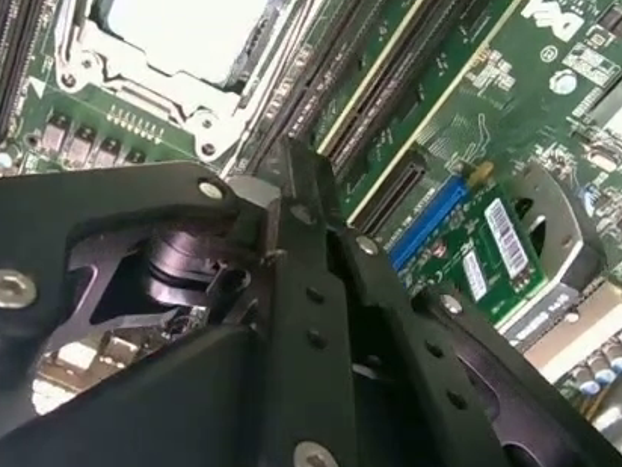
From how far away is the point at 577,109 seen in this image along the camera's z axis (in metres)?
0.209

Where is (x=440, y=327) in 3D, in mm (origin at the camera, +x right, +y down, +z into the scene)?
(23, 16, 109)

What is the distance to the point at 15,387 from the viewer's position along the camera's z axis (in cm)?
7.0

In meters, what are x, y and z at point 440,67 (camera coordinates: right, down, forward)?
(0.039, -0.051, 0.185)

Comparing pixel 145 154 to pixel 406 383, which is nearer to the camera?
pixel 406 383

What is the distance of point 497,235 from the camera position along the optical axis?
0.189 metres

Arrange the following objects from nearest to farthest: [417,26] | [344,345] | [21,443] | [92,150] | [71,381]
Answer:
[21,443]
[344,345]
[417,26]
[92,150]
[71,381]

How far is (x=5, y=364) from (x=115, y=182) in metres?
0.042

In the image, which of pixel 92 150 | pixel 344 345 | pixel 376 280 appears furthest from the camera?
pixel 92 150

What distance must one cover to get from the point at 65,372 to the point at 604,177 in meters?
0.228

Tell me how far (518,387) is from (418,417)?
3.3cm

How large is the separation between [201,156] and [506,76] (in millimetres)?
110

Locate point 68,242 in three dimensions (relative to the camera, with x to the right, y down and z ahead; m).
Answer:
(-0.035, 0.001, 0.083)

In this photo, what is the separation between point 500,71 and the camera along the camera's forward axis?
0.202 metres

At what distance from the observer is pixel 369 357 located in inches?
4.18

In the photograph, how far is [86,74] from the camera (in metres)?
0.200

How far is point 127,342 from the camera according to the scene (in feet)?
0.868

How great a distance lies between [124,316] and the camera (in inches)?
3.99

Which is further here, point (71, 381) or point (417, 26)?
point (71, 381)

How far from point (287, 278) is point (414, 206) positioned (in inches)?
5.66

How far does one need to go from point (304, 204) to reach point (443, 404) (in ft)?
0.207

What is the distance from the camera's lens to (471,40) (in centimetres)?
17.3
